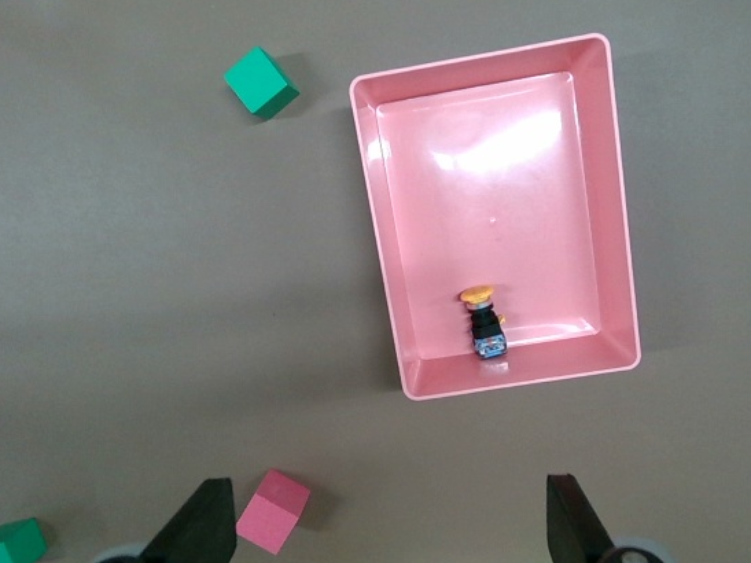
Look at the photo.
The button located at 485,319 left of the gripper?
no
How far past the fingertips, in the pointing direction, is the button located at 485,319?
Ignoring sideways offset, the button located at 485,319 is ahead of the fingertips along the gripper's axis by 17.2 inches.
